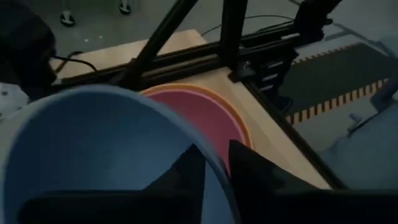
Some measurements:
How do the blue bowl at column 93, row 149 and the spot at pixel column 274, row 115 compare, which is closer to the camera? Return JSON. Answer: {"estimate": "blue bowl at column 93, row 149"}
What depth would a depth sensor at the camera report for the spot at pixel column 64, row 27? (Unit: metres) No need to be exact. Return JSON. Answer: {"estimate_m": 2.3}
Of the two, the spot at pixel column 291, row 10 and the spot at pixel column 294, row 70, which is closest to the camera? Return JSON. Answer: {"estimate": "spot at pixel column 294, row 70"}
